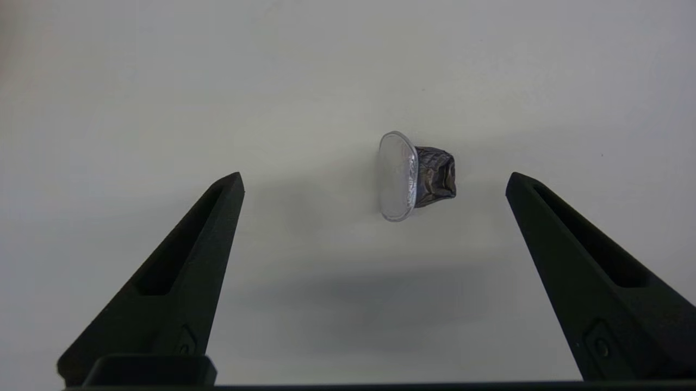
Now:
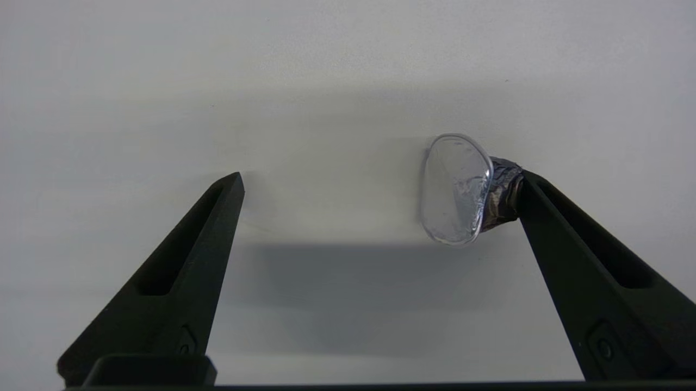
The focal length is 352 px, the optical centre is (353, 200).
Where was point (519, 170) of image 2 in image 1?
[447, 156]
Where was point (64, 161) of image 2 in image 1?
[106, 199]
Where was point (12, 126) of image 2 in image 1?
[70, 177]
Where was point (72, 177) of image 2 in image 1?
[112, 211]
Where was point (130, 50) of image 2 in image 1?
[149, 109]
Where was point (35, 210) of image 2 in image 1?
[86, 241]
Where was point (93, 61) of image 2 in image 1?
[124, 121]
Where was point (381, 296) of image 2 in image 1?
[362, 282]
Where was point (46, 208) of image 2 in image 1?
[93, 238]
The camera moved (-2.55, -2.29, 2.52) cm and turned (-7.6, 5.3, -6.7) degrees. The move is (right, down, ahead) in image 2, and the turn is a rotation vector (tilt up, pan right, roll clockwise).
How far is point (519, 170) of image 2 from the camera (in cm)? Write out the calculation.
Match in image 1: (447, 156)
Lens distortion: small
Corrected for the turn = (447, 156) rotated by (7.6, -5.3, 6.7) degrees = (422, 119)
Disparity in x = 422 - 519 = -97 px
Pixels from centre = 422 - 353 = 69 px
Depth = (focal length · move right - pixels from centre · move ahead) / disparity = (352 · (-2.55) - 69 · 2.52) / (-97) = (-897.6 - 173.88) / (-97) = -1071.48 / (-97) = 11.0 cm
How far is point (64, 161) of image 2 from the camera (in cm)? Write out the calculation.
Match in image 1: (106, 199)
Lens distortion: small
Corrected for the turn = (106, 199) rotated by (7.6, -5.3, 6.7) degrees = (54, 117)
Disparity in y = 117 - 161 = -44 px
Pixels from centre = 117 - 200 = -83 px
Depth = (focal length · move down - pixels from centre · move ahead) / disparity = (352 · (-2.29) - (-83) · 2.52) / (-44) = (-806.08 - (-209.16)) / (-44) = -596.92 / (-44) = 13.6 cm
